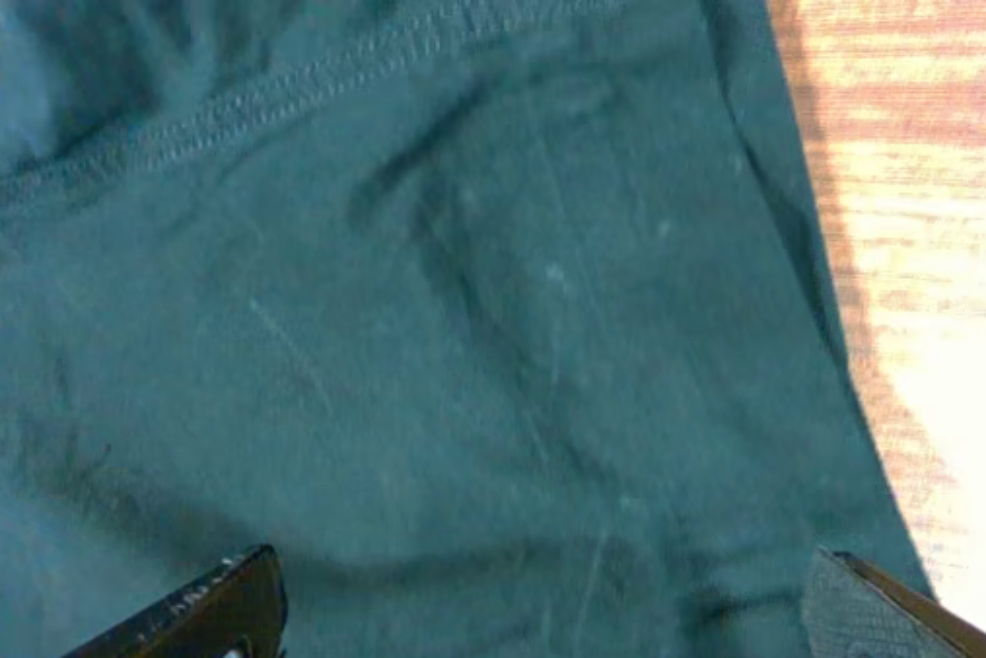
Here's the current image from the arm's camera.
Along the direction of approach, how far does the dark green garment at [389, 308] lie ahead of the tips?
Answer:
10.4 cm
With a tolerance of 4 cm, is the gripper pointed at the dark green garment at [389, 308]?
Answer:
No
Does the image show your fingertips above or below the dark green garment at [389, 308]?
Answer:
Below
